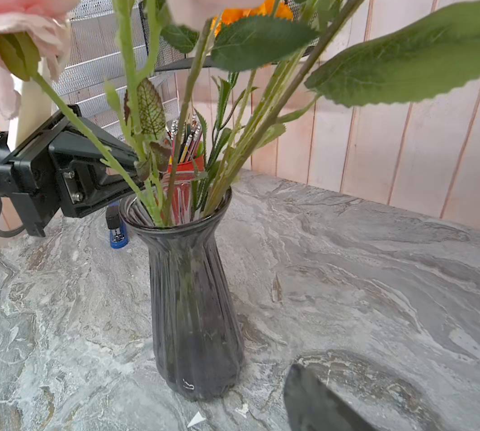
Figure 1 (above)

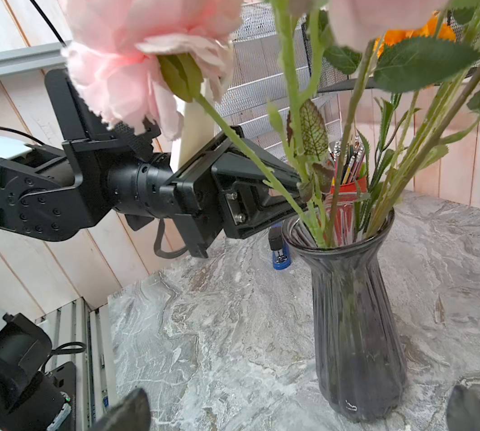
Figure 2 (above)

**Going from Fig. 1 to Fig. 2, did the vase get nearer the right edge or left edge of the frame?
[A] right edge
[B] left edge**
A

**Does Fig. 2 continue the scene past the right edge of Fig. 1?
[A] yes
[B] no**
B

